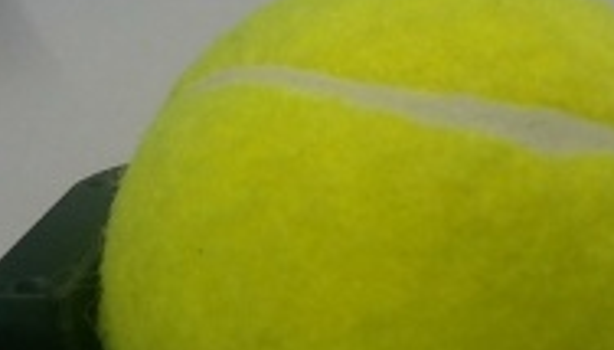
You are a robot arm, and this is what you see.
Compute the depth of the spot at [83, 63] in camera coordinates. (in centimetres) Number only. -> 27.4
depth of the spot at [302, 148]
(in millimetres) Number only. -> 60
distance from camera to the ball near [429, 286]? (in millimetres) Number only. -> 55
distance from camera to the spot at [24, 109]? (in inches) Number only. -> 10.7
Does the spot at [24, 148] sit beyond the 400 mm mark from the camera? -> no
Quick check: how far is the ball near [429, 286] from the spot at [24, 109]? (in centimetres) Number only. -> 24.6
